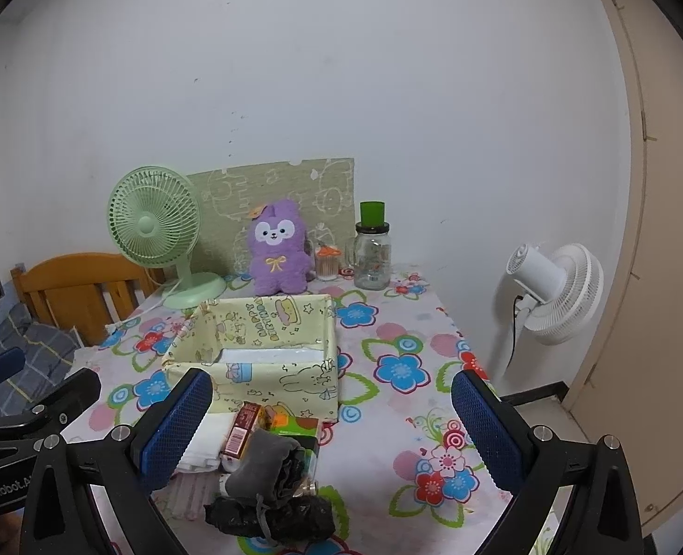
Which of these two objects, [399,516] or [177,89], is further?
[177,89]

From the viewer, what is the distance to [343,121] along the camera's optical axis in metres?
0.609

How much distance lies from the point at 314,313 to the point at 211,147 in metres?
0.511

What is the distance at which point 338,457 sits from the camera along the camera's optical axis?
10.32 inches

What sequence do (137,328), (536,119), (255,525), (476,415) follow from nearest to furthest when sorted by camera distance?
1. (476,415)
2. (255,525)
3. (137,328)
4. (536,119)

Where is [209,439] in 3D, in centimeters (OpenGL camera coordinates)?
(-13.3, -16.3, -23.5)

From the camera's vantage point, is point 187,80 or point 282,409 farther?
point 187,80

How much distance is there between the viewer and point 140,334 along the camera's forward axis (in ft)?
1.558

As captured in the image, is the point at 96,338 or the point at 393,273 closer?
the point at 393,273

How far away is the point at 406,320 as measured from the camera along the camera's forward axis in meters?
0.509

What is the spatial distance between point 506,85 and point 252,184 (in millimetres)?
744

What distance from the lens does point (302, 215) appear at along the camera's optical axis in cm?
69.4

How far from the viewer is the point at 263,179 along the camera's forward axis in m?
0.654

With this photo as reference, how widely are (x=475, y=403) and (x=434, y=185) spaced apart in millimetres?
680

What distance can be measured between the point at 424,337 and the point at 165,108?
2.666 feet

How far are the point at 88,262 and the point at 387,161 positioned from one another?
95.0cm

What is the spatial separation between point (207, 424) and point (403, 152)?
26.54 inches

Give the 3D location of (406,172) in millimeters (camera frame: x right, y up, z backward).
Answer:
(162, 260, -663)

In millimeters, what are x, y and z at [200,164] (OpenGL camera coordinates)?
(-353, 290, -624)

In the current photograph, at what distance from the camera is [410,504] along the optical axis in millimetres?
203

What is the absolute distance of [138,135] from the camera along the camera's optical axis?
567mm

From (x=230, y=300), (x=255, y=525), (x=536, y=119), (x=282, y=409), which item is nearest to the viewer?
(x=255, y=525)

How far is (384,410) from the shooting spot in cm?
32.2
